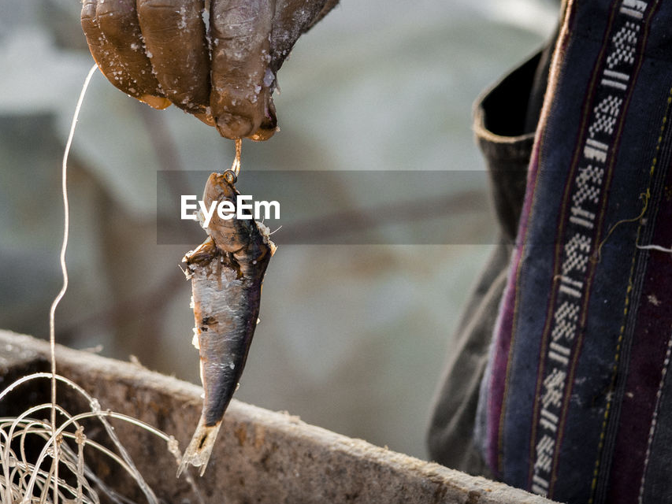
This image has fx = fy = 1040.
Depth to the small fish at (224, 306), please. Give it in m. Round it.
0.36
Between the small fish at (224, 306) and the point at (643, 320), what's the distance (m)? Round it.
0.15
Tell me if the point at (542, 446) is beyond 0.6 metres from the camera.
No
Which of the point at (643, 320) and the point at (135, 6) is at the greater distance from the camera?
point at (643, 320)
For the log: distance between the point at (135, 6) and the point at (542, 446) (m)? Round it.
0.22
In this picture, how far from the camera is the point at (614, 415) (m)? Round it.
0.37
